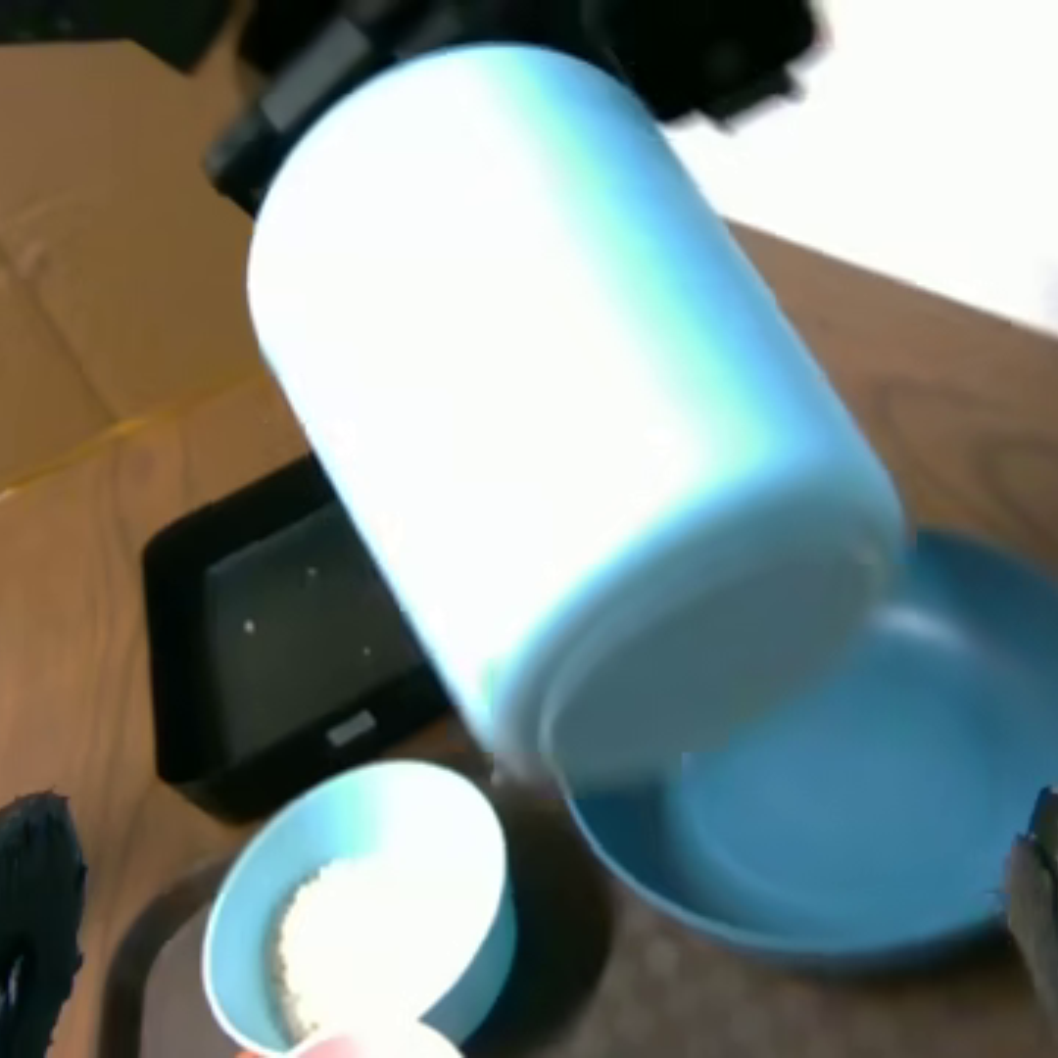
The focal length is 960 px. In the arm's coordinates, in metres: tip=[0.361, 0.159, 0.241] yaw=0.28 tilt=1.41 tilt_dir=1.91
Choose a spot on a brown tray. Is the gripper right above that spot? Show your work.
Brown tray: at (621, 985)
Where the gripper would land: below the picture
Gap right in the picture ≈ -0.052 m
Gap up in the picture ≈ 0.130 m
Picture right, in the arm's axes = (cos(yaw), sin(yaw)) = (cos(0.28), sin(0.28)) = (0.961, 0.276)
Picture up, in the arm's axes = (-sin(yaw), cos(yaw)) = (-0.276, 0.961)
Move = gap right * picture right + gap up * picture up = -0.052 * (0.961, 0.276) + 0.130 * (-0.276, 0.961) = (-0.086, 0.111) m
New position = tip + move = (0.361, 0.159) + (-0.086, 0.111) = (0.275, 0.270) m
Length of the move = sqrt((-0.086)^2 + 0.111^2) = 0.140 m
Lined up (within 0.02 m)? 0.140 >= 0.02, so no
